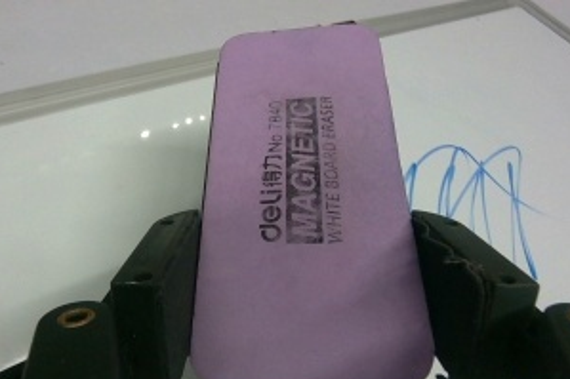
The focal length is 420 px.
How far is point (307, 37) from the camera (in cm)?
11.5
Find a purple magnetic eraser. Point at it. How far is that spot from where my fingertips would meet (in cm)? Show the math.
Where the fingertips would meet: at (300, 256), depth ≈ 11.4 cm
Purple magnetic eraser: at (311, 330), depth ≈ 8.0 cm
Ahead = object depth - fingertip depth = 8.0 - 11.4 = -3.4 cm
Right of the fingertips ≈ -0.1 cm
Down from the fingertips ≈ 1.2 cm
Total distance = √(ahead² + right² + down²) = √((-3.4)² + (-0.1)² + 1.2²) = 3.6 cm
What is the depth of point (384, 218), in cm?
9.0
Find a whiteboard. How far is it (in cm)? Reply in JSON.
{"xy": [46, 189], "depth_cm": 15.7}
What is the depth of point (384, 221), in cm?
9.0
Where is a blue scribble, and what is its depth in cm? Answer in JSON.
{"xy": [471, 176], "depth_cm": 21.1}
